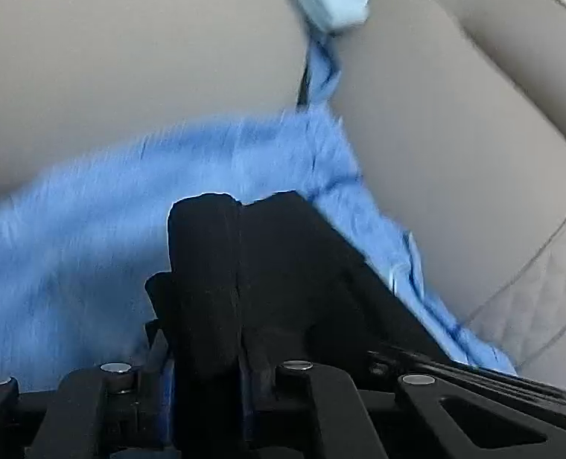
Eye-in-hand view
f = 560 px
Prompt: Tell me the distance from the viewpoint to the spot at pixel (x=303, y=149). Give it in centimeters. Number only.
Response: 47.6

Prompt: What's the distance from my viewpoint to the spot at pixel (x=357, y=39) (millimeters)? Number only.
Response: 583

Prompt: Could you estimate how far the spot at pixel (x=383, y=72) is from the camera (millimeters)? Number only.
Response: 573

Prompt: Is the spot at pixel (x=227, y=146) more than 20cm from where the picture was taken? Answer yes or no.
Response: Yes

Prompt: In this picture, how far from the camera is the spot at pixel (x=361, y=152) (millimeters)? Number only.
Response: 565

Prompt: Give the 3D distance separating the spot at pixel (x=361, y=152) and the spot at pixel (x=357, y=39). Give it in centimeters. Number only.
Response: 12.8

